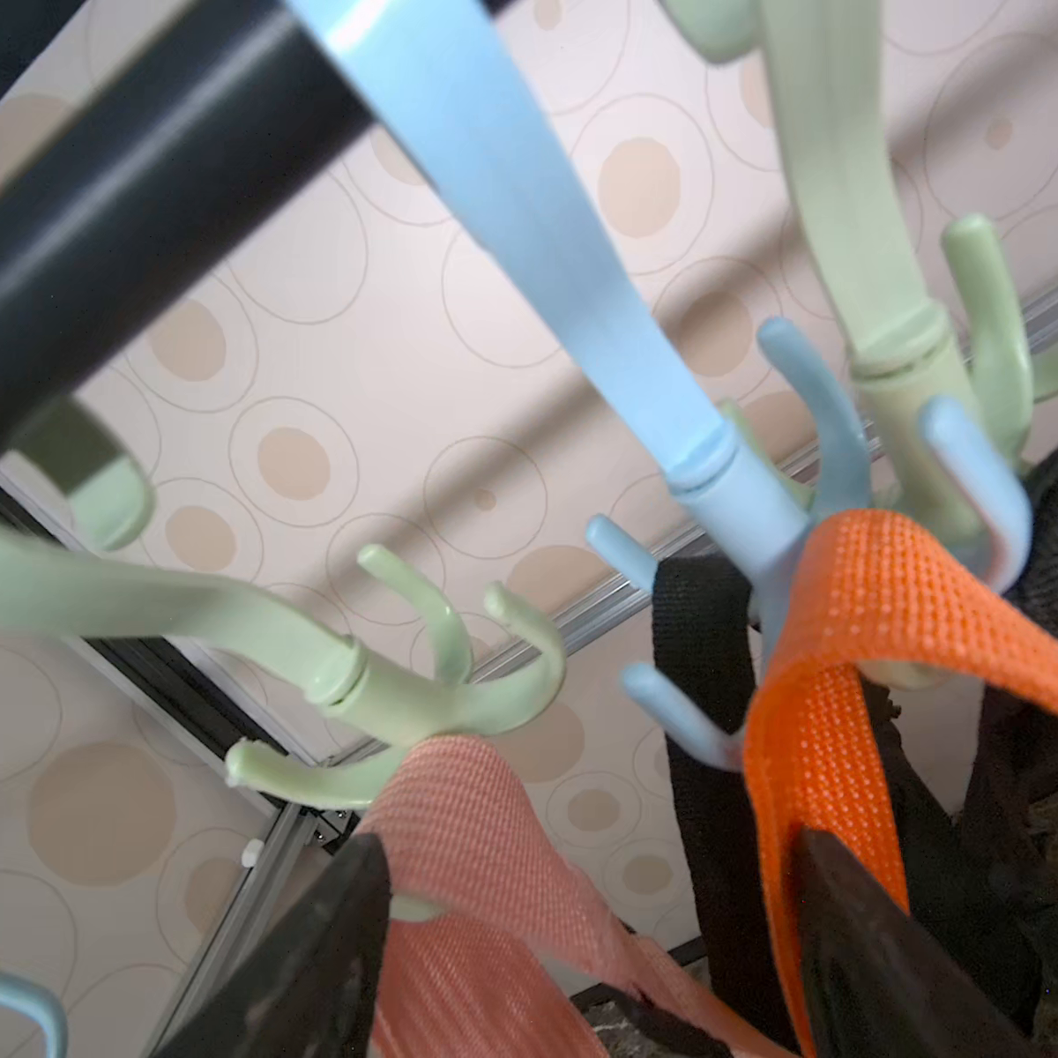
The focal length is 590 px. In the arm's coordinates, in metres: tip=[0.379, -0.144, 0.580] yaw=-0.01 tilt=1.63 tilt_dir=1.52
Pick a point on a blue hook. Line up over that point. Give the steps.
Blue hook: pixel (740, 477)
Where the gripper would land: (589, 863)
Gap right in the image ≈ 0.049 m
Gap up in the image ≈ 0.017 m
Image right, in the arm's axes = (cos(yaw), sin(yaw)) = (cos(-0.01), sin(-0.01)) = (1.000, -0.010)
Image up, in the arm's axes = (-sin(yaw), cos(yaw)) = (0.010, 1.000)
Move = gap right * image right + gap up * image up = 0.049 * (1.000, -0.010) + 0.017 * (0.010, 1.000) = (0.049, 0.017) m
Target = tip + move = (0.379, -0.144) + (0.049, 0.017) = (0.428, -0.127) m
Length of the move = sqrt(0.049^2 + 0.017^2) = 0.052 m
Already lined up (within 0.02 m)? 0.052 >= 0.02, so no
